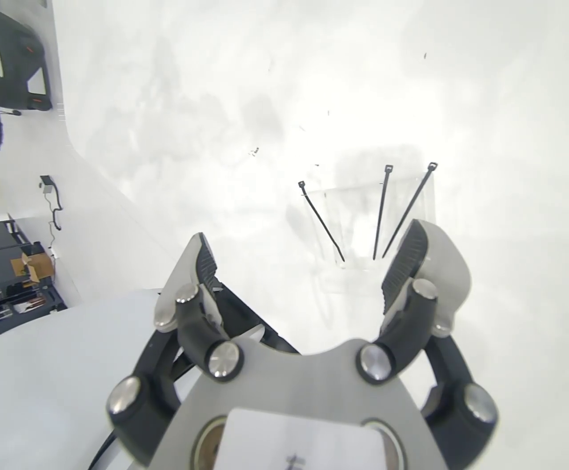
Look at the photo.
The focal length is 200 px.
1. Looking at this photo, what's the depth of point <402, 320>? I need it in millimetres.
67
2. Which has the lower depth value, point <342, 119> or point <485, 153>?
point <485, 153>
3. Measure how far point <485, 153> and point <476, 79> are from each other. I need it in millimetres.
51
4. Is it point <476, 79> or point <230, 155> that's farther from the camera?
point <230, 155>
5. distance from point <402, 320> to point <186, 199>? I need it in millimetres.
318
